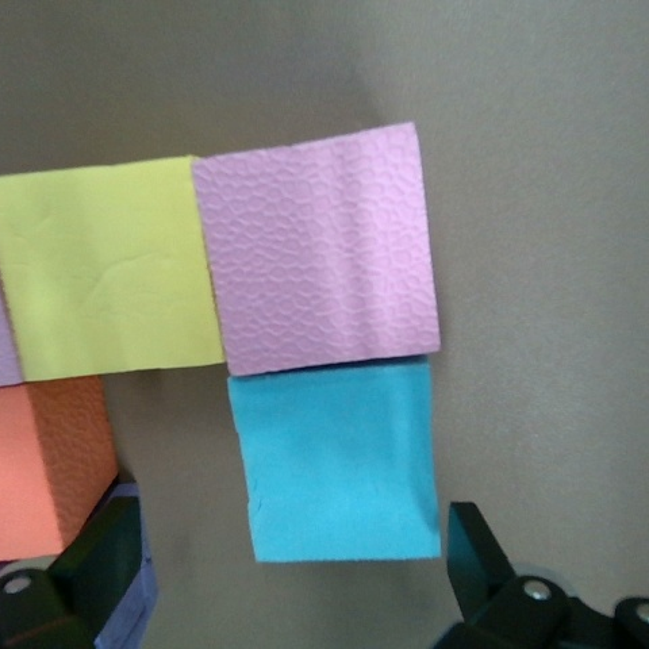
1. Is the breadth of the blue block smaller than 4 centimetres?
No.
